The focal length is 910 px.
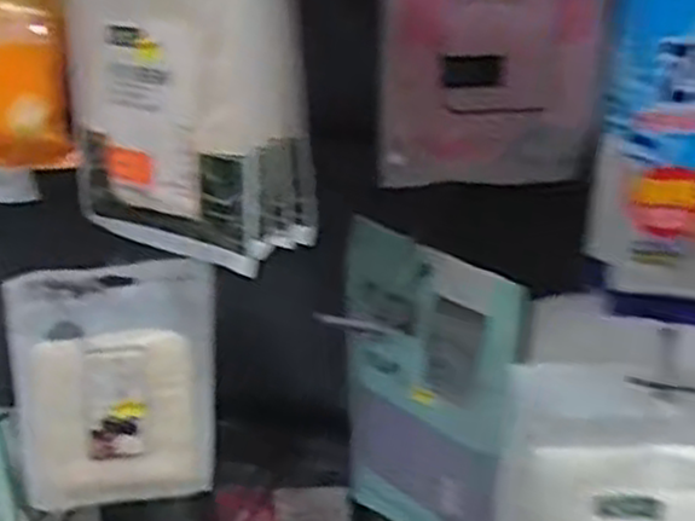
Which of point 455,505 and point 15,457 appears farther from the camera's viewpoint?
point 455,505

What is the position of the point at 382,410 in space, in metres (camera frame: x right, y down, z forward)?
(0.027, 0.122, 0.742)

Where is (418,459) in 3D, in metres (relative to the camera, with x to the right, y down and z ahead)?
(0.056, 0.161, 0.739)

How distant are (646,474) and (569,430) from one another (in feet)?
0.181

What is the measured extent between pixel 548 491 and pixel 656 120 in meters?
0.229

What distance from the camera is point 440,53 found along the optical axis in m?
0.679

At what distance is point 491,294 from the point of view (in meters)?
0.643

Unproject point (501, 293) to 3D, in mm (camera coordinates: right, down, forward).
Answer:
(105, 23, 641)

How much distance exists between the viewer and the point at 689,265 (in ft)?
1.586

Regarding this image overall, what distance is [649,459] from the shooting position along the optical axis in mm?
545

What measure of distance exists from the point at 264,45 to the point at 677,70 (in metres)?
0.219

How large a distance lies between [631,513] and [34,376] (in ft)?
1.271

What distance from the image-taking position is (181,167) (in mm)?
535

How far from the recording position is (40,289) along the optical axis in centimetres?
56.5

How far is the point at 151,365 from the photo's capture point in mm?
604

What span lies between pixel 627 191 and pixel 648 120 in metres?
0.038

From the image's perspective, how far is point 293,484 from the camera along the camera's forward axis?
100.2 cm

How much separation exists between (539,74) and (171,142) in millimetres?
303

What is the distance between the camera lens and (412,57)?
26.78 inches
